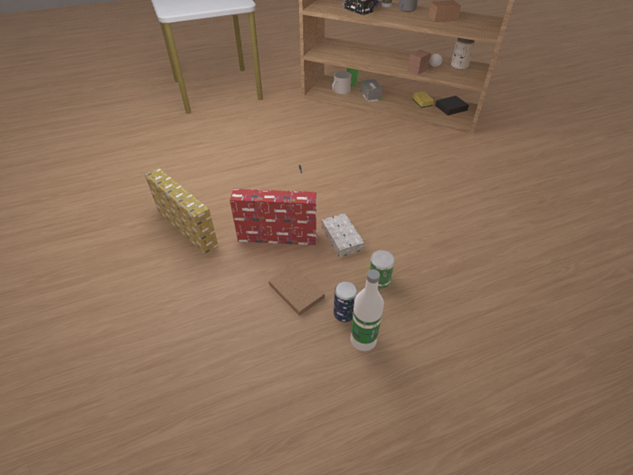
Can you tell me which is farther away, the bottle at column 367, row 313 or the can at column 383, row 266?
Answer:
can
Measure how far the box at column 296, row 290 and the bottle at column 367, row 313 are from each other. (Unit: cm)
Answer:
32
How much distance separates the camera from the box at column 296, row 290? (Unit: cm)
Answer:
131
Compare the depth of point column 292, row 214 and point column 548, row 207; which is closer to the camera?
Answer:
point column 292, row 214
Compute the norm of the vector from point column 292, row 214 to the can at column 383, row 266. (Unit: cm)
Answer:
35
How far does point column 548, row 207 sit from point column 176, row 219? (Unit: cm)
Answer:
140
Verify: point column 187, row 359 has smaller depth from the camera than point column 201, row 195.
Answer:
Yes
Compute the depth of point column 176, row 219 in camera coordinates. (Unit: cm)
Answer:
147
